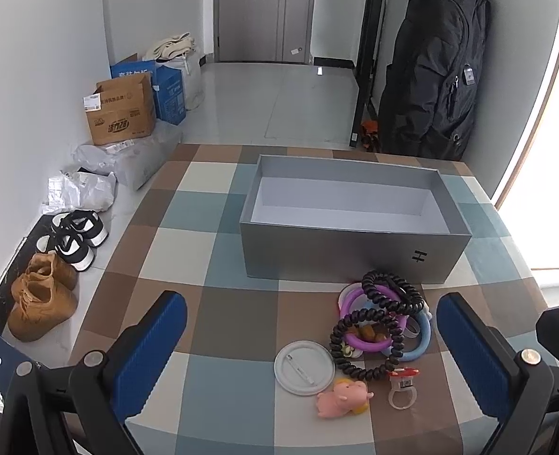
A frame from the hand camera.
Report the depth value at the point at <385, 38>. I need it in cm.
about 108 cm
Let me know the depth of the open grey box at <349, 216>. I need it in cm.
about 30 cm
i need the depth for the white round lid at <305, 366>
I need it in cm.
about 19 cm
